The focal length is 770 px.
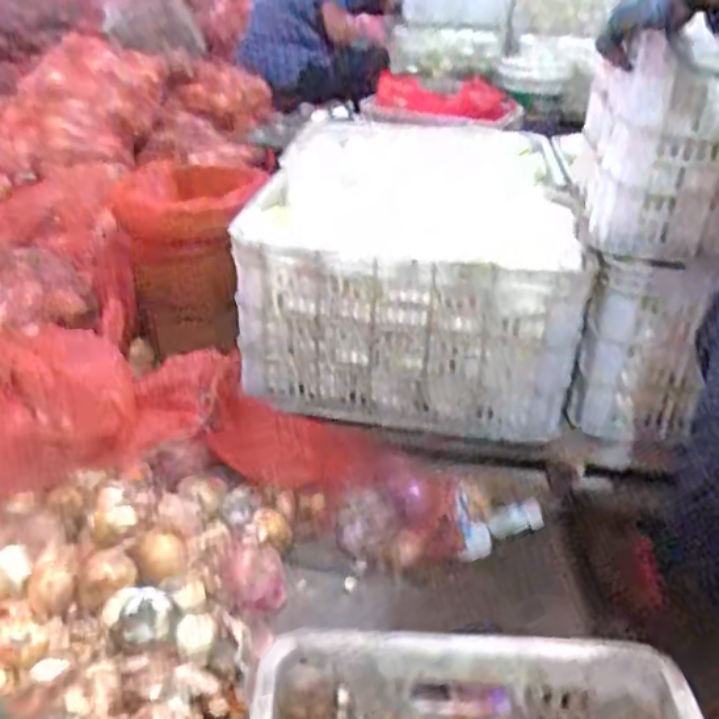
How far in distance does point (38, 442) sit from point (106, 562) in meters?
0.208

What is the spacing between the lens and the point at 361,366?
115.6 centimetres

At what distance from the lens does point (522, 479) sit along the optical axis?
1.236 meters

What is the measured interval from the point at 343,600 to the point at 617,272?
2.001 ft

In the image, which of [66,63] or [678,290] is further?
[66,63]

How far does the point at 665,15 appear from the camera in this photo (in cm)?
90.4

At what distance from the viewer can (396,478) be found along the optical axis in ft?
3.904

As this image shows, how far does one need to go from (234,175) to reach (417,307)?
111.1 cm

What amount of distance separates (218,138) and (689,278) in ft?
5.911

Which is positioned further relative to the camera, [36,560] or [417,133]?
[417,133]

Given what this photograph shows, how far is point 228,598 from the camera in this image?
1.095m

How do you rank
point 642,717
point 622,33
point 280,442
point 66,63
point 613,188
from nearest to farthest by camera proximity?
point 642,717, point 622,33, point 613,188, point 280,442, point 66,63

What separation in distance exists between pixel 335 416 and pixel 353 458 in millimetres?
72

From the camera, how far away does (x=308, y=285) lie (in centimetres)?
110.2

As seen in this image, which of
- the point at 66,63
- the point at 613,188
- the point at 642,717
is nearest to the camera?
the point at 642,717

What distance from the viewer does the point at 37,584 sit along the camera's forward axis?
3.123 feet

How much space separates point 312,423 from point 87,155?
51.28 inches

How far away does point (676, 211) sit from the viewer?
3.339 feet

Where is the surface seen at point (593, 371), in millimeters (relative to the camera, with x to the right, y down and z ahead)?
(351, 19, 1153)

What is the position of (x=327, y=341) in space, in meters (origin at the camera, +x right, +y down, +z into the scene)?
(-0.049, -0.027, 1.161)

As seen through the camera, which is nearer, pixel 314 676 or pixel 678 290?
pixel 314 676

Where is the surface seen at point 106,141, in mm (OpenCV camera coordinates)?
(-688, -595, 2096)

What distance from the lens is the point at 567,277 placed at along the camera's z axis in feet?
3.380
